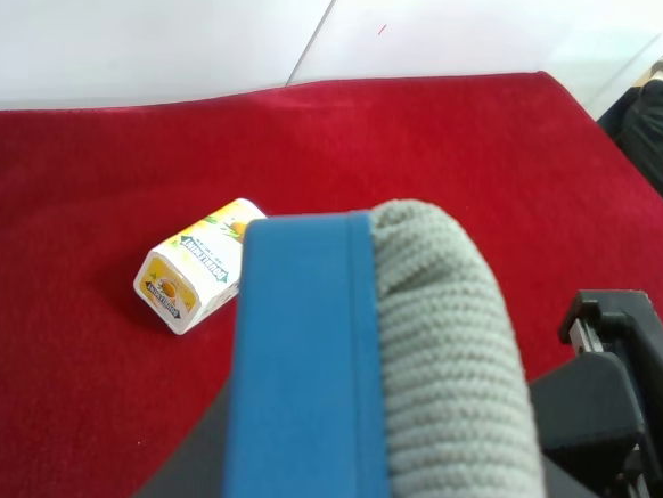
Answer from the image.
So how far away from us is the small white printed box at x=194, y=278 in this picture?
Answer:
Looking through the camera, the small white printed box at x=194, y=278 is about 35 centimeters away.
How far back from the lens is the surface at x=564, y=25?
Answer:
The estimated depth of the surface at x=564, y=25 from the camera is 79 centimeters.
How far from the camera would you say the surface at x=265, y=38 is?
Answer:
The depth of the surface at x=265, y=38 is 52 centimeters.
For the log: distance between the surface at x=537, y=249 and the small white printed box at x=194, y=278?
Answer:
The Euclidean distance from the surface at x=537, y=249 to the small white printed box at x=194, y=278 measures 36 centimeters.
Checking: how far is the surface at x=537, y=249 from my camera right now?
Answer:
The camera sees the surface at x=537, y=249 at a depth of 61 centimeters.
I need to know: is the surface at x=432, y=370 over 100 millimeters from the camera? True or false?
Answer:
false
